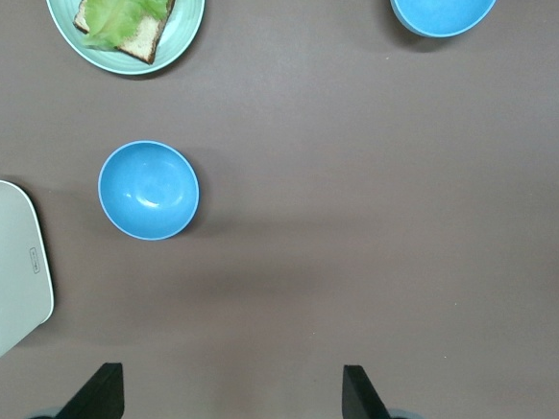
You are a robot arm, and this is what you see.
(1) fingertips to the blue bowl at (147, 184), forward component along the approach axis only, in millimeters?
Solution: 379 millimeters
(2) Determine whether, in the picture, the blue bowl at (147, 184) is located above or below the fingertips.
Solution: above
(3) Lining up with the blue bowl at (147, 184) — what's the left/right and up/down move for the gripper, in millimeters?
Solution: 150 millimeters left, then 98 millimeters up
